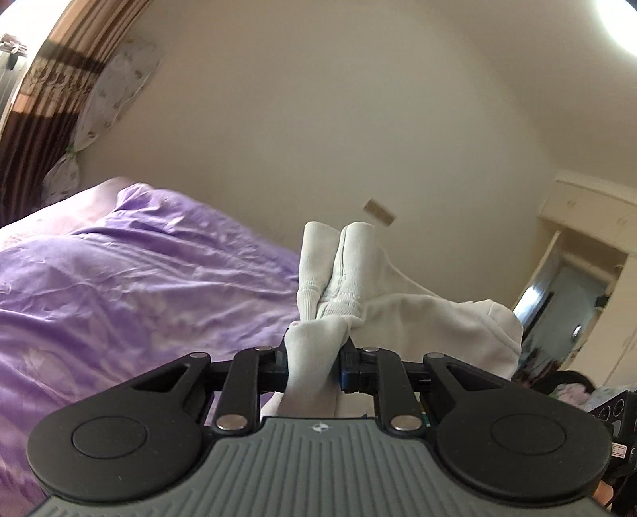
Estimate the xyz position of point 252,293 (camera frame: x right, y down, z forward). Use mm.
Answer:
(-165, 70, 730)

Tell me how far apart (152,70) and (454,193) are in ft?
7.669

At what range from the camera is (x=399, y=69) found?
1699 millimetres

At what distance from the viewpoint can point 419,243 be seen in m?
2.248

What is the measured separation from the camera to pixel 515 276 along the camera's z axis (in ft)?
8.751

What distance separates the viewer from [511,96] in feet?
6.058

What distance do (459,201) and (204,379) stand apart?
248.6 centimetres

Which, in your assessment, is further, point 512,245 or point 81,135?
point 512,245

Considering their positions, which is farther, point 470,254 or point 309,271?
point 470,254

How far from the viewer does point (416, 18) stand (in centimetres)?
153.4

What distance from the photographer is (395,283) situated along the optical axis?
0.171m

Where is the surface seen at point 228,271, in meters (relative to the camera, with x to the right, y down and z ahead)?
(-0.225, 0.016, 0.727)

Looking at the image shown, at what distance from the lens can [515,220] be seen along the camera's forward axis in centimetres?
238.9

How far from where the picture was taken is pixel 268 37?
1.437 metres

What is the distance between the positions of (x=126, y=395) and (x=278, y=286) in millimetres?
829

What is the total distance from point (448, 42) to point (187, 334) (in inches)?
98.48

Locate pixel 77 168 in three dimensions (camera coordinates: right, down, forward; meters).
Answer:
(-1.433, -0.576, 1.267)

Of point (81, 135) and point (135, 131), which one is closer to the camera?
point (81, 135)

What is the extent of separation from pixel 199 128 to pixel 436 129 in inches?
65.47

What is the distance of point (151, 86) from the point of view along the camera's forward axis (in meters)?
1.364

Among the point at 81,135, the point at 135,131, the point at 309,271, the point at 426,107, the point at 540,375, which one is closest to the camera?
the point at 309,271

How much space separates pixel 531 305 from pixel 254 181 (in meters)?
3.489

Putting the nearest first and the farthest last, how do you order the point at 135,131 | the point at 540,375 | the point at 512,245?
the point at 135,131
the point at 512,245
the point at 540,375
